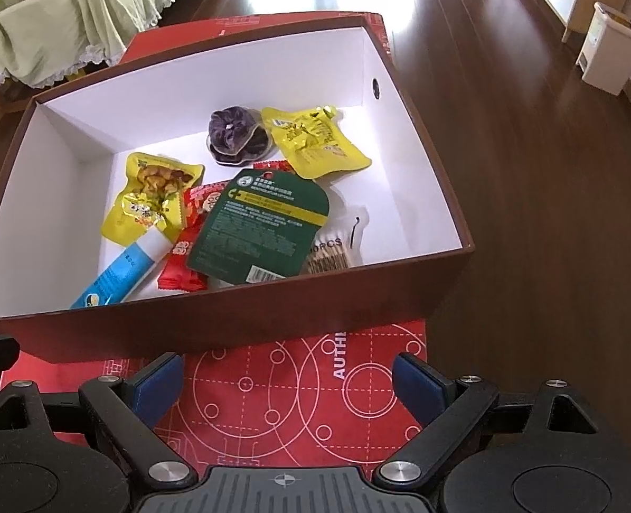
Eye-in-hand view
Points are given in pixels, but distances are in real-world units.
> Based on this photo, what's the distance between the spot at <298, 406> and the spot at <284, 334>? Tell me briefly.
Somewhere around 5.5 cm.
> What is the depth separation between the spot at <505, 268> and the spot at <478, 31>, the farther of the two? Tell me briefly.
55.9 cm more distance.
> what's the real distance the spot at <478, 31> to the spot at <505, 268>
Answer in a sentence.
It comes to 130.1 cm.
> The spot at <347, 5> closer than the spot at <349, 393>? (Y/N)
N
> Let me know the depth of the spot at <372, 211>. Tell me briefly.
About 34.1 cm.
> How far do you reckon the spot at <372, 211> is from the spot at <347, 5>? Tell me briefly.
186.4 cm or so.
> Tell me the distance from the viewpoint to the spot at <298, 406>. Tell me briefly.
27.6 cm, roughly.
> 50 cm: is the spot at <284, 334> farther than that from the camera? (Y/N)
N
